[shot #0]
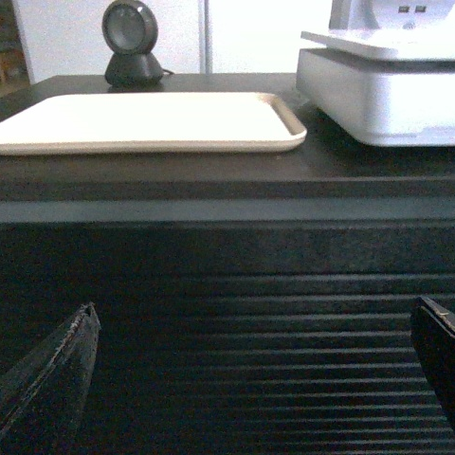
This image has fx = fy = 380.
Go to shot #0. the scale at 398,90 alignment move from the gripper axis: right 129 millimeters, up 19 millimeters
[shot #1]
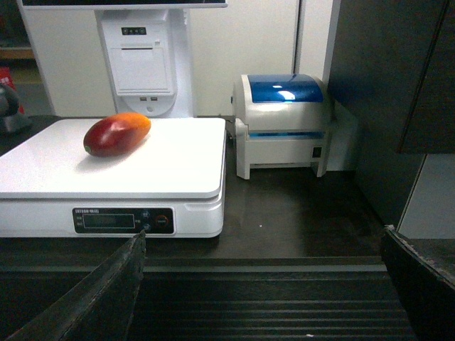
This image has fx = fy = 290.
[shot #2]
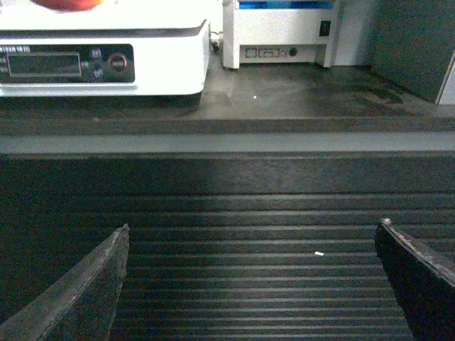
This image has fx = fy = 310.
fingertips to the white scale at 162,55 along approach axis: 222 millimeters
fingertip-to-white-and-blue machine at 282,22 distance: 414 millimeters
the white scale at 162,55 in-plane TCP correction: left 69 millimeters, up 18 millimeters
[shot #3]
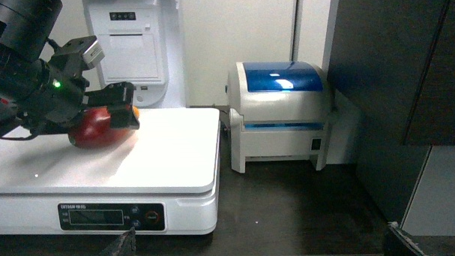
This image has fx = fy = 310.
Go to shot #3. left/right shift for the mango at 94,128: left 195 millimeters
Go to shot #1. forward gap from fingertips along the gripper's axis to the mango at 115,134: 312 millimeters
